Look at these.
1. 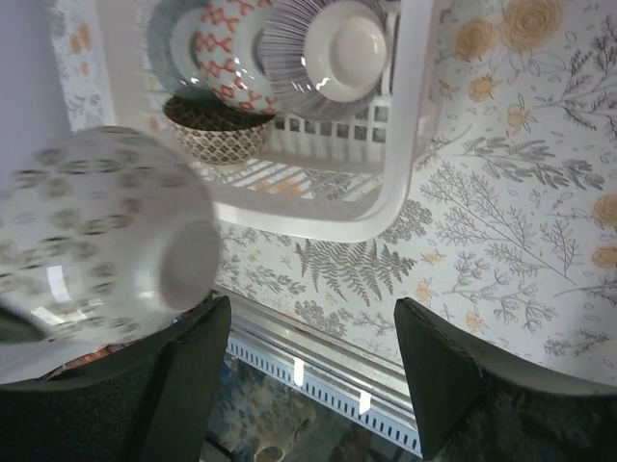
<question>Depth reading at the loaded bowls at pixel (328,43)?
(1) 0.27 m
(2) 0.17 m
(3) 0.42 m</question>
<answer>1</answer>
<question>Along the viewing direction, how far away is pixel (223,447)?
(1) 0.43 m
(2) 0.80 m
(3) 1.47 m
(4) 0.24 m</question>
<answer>2</answer>
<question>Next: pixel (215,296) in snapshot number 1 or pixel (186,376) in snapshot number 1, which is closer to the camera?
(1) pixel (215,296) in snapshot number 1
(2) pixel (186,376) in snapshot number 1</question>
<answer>2</answer>
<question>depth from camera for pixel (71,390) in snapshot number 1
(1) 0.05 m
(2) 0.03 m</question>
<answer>1</answer>
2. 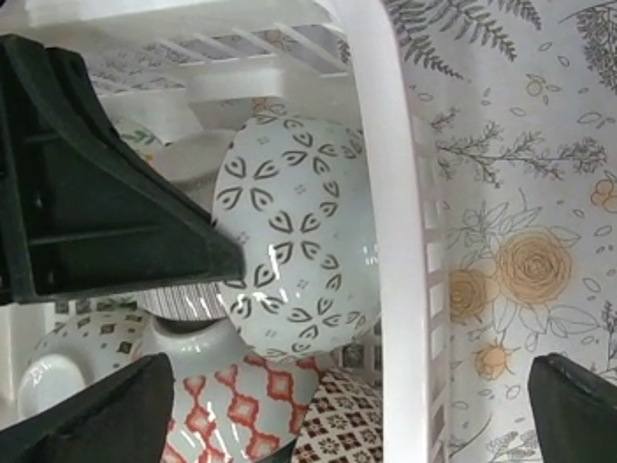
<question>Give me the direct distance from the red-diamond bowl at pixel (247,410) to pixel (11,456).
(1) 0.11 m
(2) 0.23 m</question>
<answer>2</answer>
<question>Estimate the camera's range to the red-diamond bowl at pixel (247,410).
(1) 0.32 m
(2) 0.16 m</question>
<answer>1</answer>
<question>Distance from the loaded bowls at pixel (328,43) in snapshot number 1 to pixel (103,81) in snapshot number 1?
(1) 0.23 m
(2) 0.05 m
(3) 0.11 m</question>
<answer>1</answer>
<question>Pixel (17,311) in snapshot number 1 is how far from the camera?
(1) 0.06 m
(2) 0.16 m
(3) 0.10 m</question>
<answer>2</answer>
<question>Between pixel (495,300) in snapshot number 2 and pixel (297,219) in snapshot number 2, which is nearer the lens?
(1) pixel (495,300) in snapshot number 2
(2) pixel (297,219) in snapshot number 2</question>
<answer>2</answer>
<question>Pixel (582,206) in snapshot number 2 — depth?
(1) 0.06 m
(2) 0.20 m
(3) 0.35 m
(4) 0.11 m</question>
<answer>3</answer>
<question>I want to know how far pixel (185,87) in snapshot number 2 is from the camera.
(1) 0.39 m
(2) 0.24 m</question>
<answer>1</answer>
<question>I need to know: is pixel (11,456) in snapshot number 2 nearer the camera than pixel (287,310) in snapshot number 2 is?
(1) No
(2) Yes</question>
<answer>2</answer>
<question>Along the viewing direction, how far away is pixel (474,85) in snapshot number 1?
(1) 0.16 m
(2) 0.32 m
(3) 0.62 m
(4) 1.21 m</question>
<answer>2</answer>
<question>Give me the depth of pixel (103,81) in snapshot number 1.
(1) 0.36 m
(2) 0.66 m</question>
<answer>1</answer>
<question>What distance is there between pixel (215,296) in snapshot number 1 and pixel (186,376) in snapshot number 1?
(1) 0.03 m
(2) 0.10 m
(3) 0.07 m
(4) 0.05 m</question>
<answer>1</answer>
